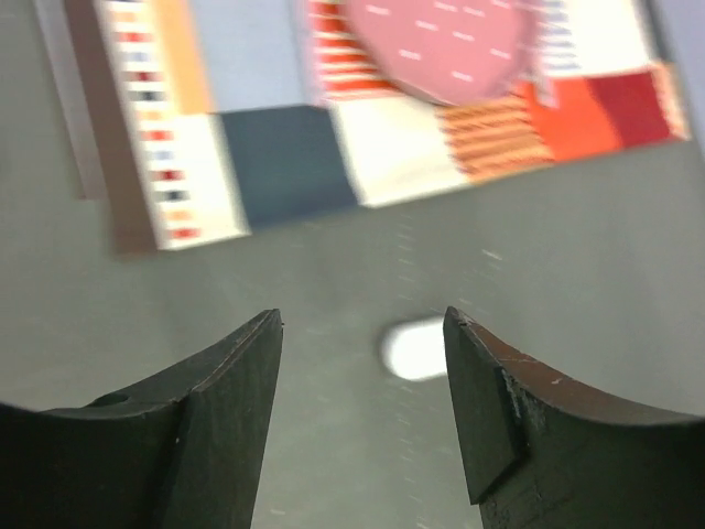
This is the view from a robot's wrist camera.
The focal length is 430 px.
From the viewpoint of this shot, is pixel (204, 509) under 100 mm away? Yes or no?
=> Yes.
camera distance: pixel (598, 197) less than pixel (527, 486)? Yes or no?
=> No.
Which of the two, pixel (378, 191) or pixel (518, 174), is further from the camera?
=> pixel (518, 174)
Say the depth of pixel (568, 442). (in millimetres) Digits only.
=> 59
Let me know the depth of pixel (527, 79). (in millimetres) Digits only.
=> 401
